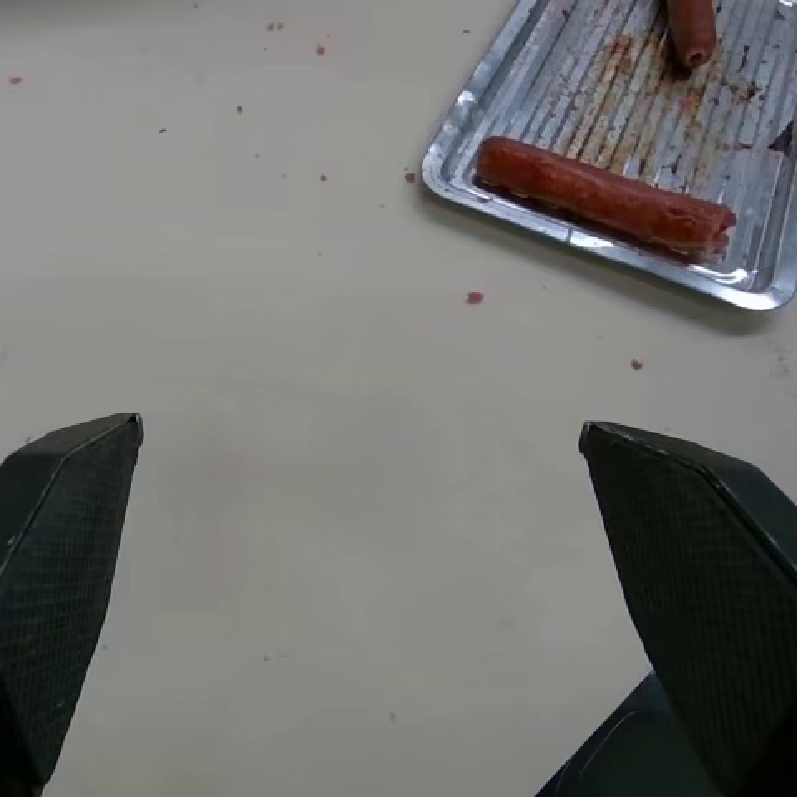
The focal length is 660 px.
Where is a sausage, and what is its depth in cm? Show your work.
Position in the image: (691, 224)
Edges: (478, 159), (727, 237)
Size in pixels = √((727 - 478)² + (237 - 159)²) = 261 px
Real size ≈ 9.4 cm
Distance from the camera = focal length × real size / size in pixels = 660 × 9.4 / 261 = 23.8 cm
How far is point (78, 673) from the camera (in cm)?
7.5
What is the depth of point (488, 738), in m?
0.170
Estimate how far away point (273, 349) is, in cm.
22.8
